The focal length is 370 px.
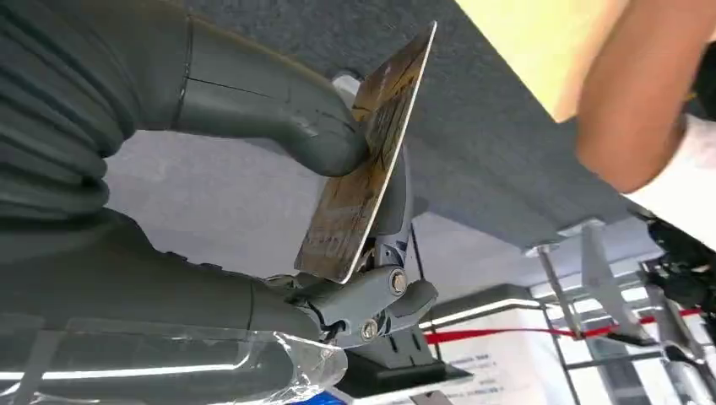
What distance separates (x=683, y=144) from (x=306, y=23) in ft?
3.372

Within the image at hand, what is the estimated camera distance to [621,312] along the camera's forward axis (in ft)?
9.291

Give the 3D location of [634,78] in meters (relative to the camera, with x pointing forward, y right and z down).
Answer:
(0.357, 0.273, -0.126)

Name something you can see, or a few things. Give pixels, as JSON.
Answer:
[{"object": "card", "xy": [371, 159]}]

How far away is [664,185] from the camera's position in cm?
44.0

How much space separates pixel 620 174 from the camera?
1.473 feet

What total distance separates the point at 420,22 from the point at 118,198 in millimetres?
1645

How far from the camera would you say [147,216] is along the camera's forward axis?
2007 mm

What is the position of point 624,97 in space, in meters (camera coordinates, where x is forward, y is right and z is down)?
(0.373, 0.275, -0.111)

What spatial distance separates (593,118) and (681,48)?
0.330 feet

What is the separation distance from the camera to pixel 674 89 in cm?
35.6

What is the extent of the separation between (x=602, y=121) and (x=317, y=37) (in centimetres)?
98.9

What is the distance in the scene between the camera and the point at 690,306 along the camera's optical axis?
1.395 meters

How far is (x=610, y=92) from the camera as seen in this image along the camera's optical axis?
38.1cm

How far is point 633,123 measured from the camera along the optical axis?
38.8 cm
